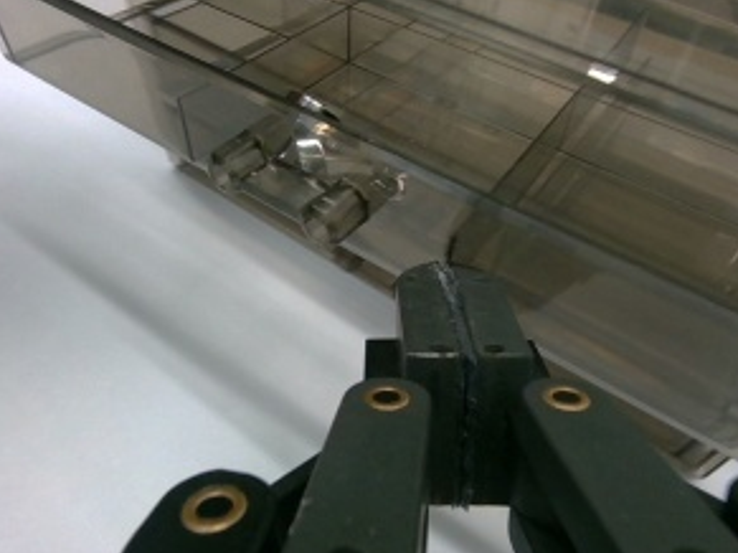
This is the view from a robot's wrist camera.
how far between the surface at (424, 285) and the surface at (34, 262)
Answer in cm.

17.4cm.

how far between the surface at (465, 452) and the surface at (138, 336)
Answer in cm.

14.4cm.

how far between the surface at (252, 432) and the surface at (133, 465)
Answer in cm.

3.4cm.

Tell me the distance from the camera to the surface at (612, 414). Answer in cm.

6.5cm.

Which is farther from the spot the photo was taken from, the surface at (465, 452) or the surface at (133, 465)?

The surface at (133, 465).

